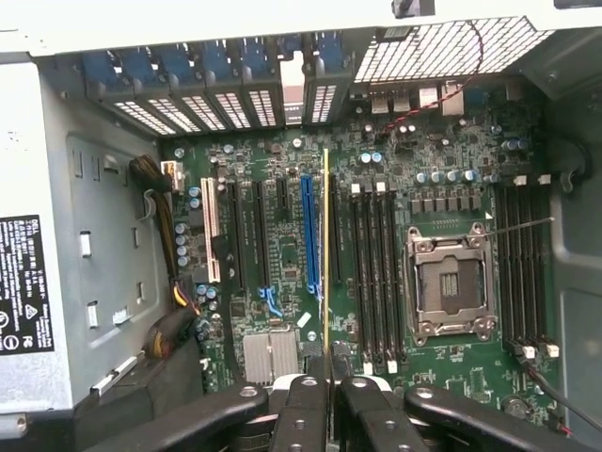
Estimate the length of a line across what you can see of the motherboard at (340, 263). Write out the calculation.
Actual size ≈ 31.6 cm
Opposite edges: (180, 270), (548, 254)
Apparent size = √((548 - 180)² + (270 - 254)²) = 368 px
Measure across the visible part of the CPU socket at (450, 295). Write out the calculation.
Actual size ≈ 8.2 cm
Opposite edges: (446, 237), (453, 333)
Apparent size = √((453 - 446)² + (333 - 237)²) = 96 px
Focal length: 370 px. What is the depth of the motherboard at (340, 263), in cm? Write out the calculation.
Depth = focal length · actual size / apparent size = 370 · 31.6 / 368 = 31.8 cm
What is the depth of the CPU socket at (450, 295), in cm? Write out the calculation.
Depth = focal length · actual size / apparent size = 370 · 8.2 / 96 = 31.6 cm
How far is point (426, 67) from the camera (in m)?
0.256
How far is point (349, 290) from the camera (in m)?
0.316
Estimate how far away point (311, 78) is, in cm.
20.7
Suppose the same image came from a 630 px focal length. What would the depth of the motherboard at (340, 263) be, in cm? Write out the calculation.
Depth = focal length · actual size / apparent size = 630 · 31.6 / 368 = 54.1 cm
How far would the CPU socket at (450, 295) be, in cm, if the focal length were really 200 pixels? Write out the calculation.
Depth = focal length · actual size / apparent size = 200 · 8.2 / 96 = 17.1 cm
